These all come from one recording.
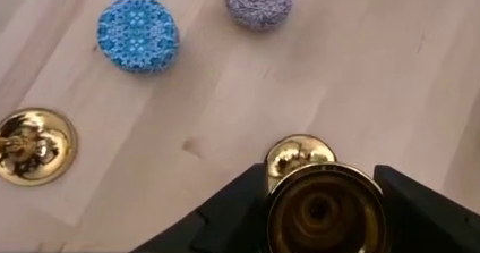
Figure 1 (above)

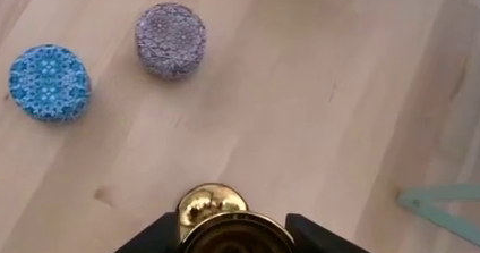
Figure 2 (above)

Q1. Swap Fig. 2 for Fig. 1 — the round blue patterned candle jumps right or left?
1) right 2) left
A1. 1

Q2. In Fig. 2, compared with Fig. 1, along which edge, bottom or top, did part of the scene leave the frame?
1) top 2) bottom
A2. 2

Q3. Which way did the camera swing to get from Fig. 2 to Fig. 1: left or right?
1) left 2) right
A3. 1

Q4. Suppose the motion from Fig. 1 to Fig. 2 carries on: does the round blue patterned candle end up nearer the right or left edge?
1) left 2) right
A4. 1

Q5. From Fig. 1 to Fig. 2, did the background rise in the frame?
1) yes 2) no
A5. 2

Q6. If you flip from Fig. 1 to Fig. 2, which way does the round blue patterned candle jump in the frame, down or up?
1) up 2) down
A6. 2

